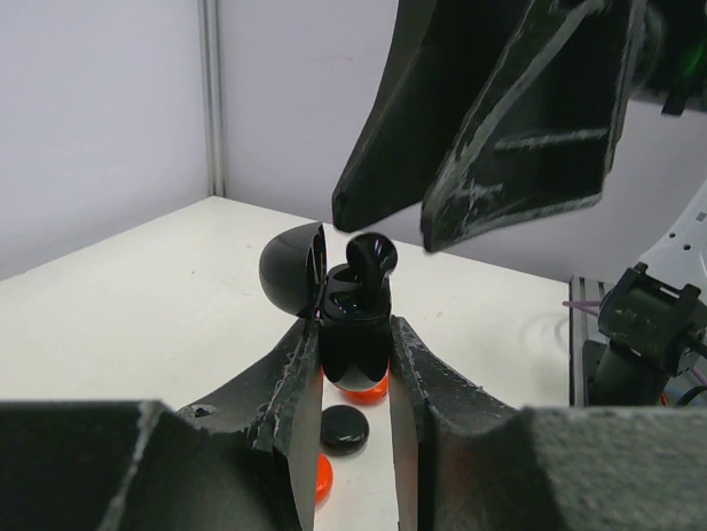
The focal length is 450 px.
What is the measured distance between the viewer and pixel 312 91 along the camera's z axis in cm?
82.0

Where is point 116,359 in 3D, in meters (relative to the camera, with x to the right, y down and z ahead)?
(-0.251, 0.100, 0.472)

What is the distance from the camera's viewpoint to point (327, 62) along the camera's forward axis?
31.11 inches

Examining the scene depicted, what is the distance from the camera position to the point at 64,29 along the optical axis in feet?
2.001

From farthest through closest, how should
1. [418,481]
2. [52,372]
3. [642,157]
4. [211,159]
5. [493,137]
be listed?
[211,159], [642,157], [52,372], [493,137], [418,481]

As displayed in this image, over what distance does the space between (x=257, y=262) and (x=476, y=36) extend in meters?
0.580

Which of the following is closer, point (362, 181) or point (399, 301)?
point (362, 181)

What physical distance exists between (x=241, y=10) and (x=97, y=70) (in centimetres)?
28.9

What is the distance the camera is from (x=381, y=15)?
72.7 centimetres

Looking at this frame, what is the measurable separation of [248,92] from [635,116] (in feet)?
2.181

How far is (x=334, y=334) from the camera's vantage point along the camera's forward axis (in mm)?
121

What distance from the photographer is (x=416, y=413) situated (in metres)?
0.073

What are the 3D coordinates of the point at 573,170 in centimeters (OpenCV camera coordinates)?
(7.4, -3.2, 15.0)

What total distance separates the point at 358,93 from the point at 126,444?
32.26 inches

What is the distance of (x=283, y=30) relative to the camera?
2.623ft

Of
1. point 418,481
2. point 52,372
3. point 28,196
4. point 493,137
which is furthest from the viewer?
point 28,196

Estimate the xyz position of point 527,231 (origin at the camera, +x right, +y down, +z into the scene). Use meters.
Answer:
(0.298, -0.059, 0.767)

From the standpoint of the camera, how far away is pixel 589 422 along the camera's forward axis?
3.3 centimetres

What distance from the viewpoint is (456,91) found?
161mm

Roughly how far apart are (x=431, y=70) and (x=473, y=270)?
618 mm

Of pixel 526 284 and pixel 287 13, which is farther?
pixel 287 13

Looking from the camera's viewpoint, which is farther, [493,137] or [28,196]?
[28,196]

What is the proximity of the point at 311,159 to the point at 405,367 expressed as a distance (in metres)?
0.812
